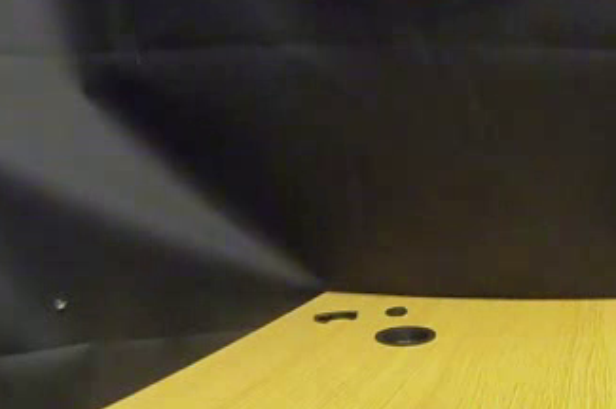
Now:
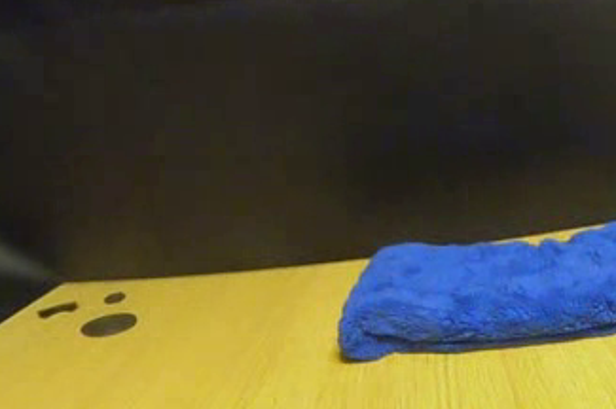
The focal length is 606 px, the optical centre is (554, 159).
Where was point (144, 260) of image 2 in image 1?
[425, 279]
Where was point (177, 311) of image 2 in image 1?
[474, 328]
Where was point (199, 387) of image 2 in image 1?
[545, 394]
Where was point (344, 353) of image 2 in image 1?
out of view
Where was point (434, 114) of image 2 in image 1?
out of view
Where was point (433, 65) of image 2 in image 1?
out of view
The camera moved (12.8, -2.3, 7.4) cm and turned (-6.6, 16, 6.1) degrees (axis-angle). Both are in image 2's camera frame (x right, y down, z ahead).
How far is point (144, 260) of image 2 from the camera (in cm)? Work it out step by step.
Same point in image 1: (425, 279)
Lens distortion: too large to triangulate
Depth ~ 49.4 cm
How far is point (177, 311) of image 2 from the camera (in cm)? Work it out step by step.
Same point in image 1: (474, 328)
Lens distortion: too large to triangulate
Depth ~ 44.3 cm
